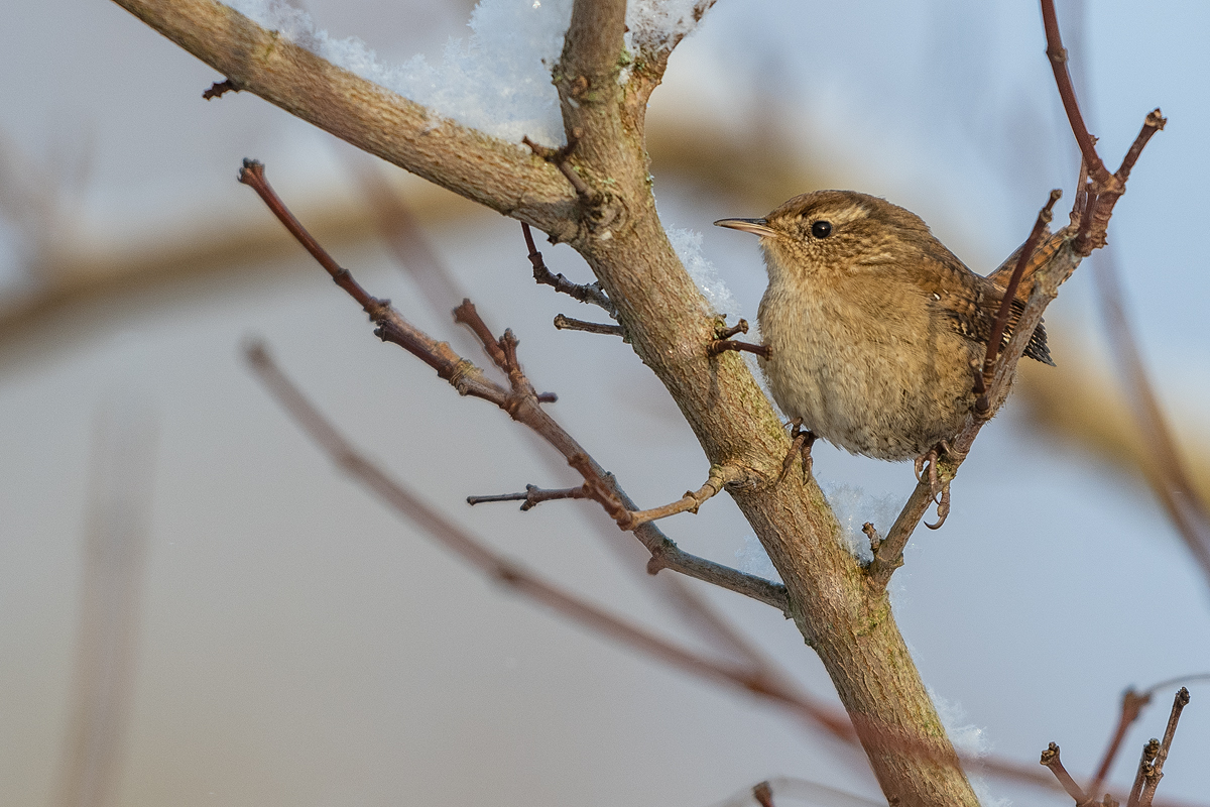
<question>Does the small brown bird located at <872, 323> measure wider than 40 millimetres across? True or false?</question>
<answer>true</answer>
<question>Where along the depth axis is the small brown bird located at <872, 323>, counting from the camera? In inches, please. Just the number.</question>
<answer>13.7</answer>
